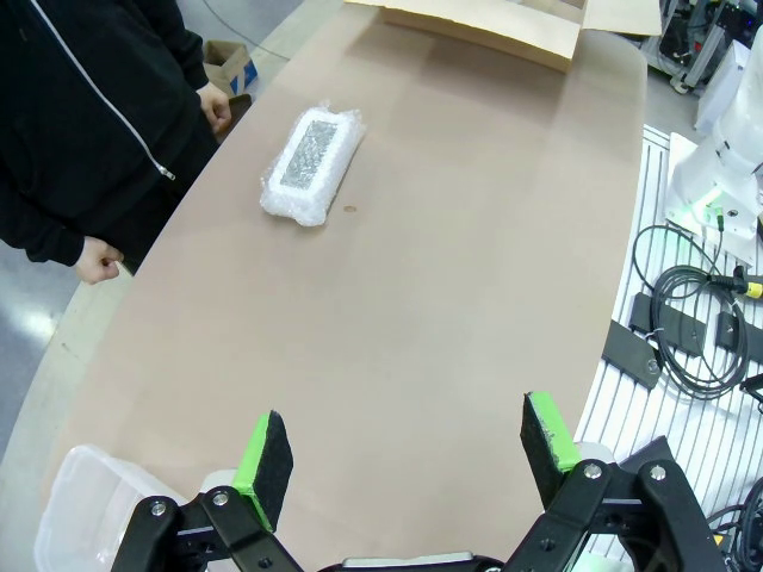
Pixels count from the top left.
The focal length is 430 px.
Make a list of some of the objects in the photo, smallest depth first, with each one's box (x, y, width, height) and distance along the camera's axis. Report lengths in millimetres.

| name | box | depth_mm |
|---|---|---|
| clear plastic bin | [35, 444, 152, 128] | 395 |
| bubble wrapped white box | [260, 107, 105, 119] | 507 |
| black cable coil | [632, 225, 118, 175] | 617 |
| small brown cardboard box | [204, 41, 54, 57] | 1689 |

